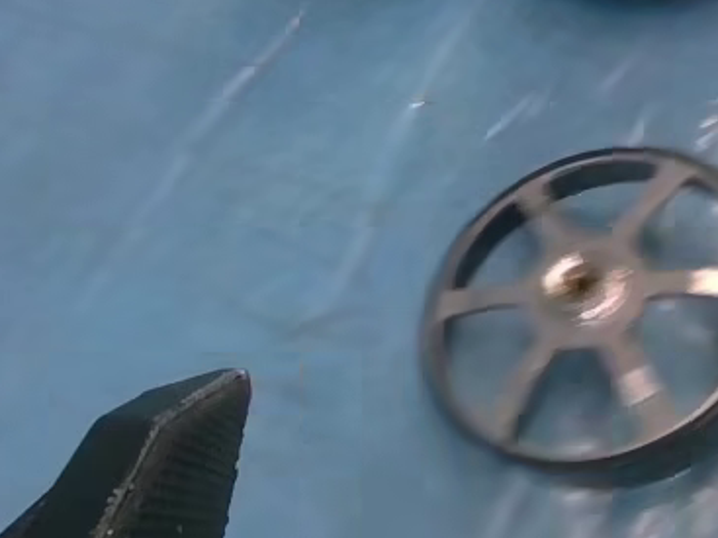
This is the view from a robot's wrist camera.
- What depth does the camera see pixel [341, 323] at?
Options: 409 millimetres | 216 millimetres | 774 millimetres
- 216 millimetres
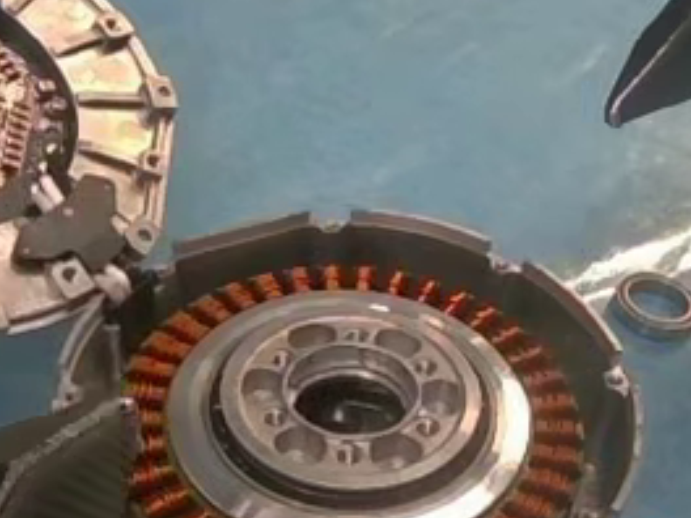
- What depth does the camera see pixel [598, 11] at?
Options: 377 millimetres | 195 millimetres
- 377 millimetres
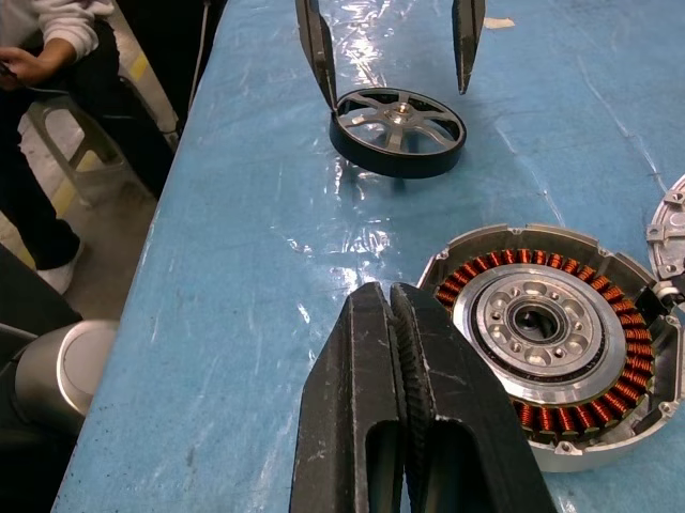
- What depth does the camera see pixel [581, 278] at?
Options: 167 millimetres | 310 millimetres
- 167 millimetres
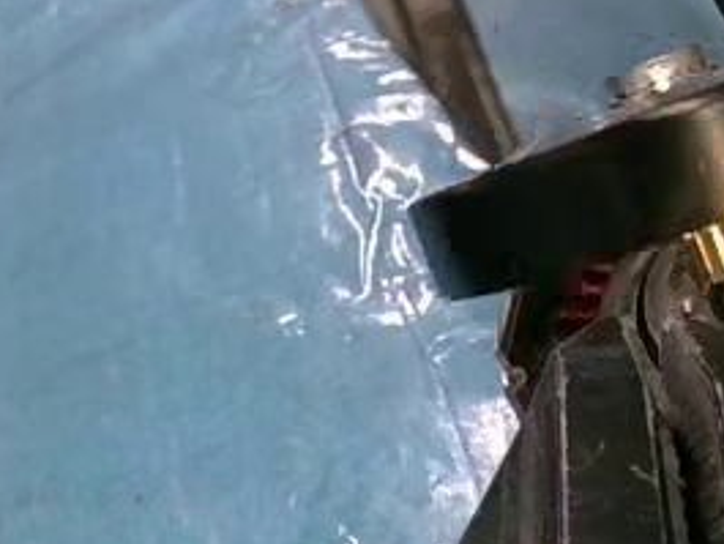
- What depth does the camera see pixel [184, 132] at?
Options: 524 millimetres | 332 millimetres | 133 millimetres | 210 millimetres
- 332 millimetres
